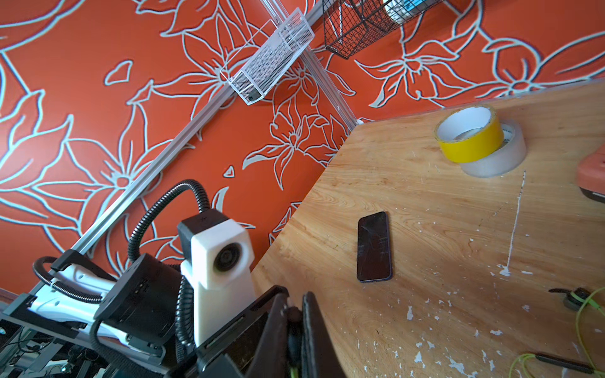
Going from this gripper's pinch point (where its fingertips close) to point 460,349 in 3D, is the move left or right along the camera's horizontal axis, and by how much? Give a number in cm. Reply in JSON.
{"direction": "right", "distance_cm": 21.2}

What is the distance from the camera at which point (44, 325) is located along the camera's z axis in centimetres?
27.7

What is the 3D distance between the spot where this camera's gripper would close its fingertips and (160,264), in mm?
176

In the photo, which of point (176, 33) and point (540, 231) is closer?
point (540, 231)

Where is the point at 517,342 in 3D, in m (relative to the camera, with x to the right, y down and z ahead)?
(0.257, 0.170, 0.246)

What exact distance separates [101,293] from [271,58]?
0.595 m

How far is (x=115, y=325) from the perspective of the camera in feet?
0.618

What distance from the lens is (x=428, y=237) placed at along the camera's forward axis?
39.2cm

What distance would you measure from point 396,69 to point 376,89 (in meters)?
0.095

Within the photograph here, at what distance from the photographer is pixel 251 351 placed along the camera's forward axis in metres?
0.136

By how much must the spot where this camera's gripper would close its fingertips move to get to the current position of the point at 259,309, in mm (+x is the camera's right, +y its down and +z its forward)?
(-29, 40, 69)

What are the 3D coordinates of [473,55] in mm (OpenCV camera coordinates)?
(397, -272, 473)

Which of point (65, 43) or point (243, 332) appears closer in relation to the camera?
point (243, 332)

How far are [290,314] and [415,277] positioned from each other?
1.191 feet

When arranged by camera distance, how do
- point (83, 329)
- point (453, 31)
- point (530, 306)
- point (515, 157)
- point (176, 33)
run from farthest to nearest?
1. point (176, 33)
2. point (453, 31)
3. point (515, 157)
4. point (83, 329)
5. point (530, 306)

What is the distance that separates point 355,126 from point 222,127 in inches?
21.19

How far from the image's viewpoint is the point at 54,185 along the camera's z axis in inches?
19.31

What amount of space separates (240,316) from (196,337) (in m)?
0.031

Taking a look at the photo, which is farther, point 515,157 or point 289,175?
point 289,175

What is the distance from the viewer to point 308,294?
0.305 ft

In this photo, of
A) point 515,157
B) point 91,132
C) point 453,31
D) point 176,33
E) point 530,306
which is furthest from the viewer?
point 176,33

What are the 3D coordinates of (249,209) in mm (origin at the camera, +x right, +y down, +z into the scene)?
(-165, 78, 747)

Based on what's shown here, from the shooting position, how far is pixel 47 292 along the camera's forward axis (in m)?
0.280

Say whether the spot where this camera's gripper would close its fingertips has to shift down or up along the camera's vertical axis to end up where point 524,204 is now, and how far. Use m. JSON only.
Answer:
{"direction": "up", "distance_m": 0.022}

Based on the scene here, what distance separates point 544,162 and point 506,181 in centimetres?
5.3

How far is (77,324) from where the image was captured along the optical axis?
0.284 m

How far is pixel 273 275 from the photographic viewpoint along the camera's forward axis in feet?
2.101
